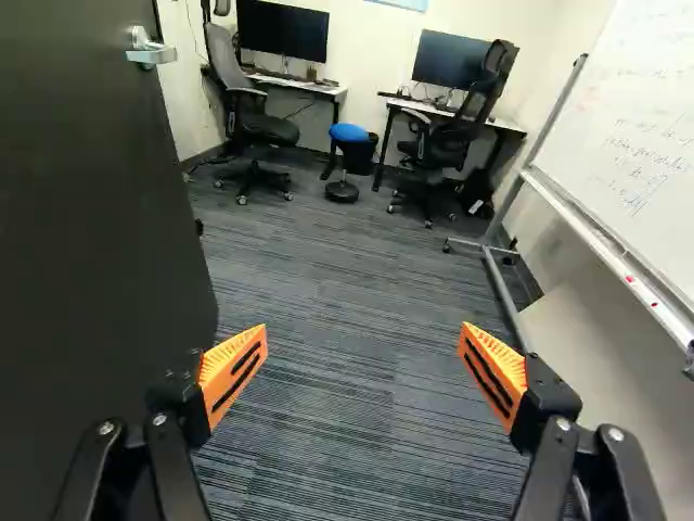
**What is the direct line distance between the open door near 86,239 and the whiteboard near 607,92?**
Roughly 177.4cm.

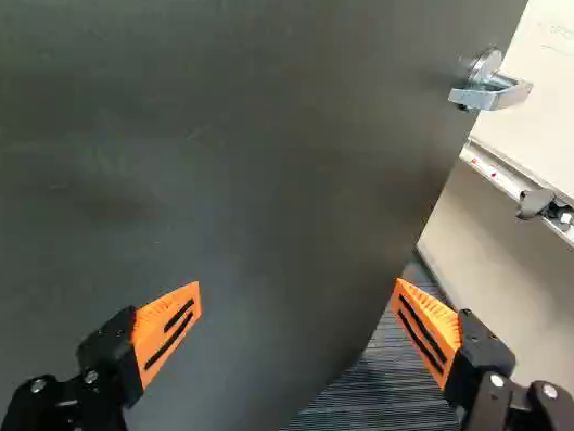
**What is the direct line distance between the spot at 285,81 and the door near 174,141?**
Roughly 10.1cm.

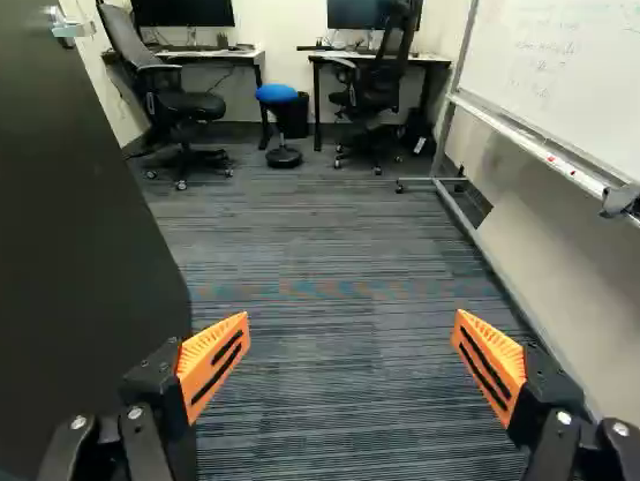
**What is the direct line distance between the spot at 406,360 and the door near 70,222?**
Roughly 105.7cm.

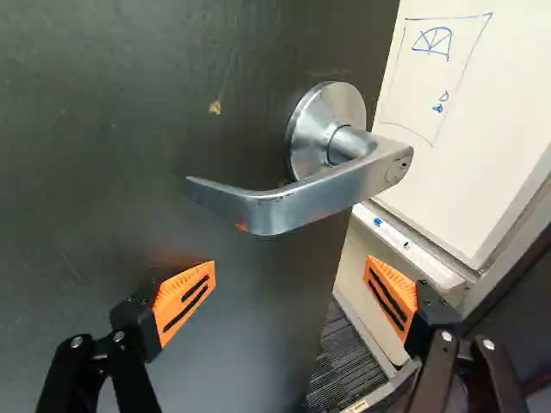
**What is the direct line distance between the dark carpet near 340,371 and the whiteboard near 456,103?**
Roughly 101.0cm.

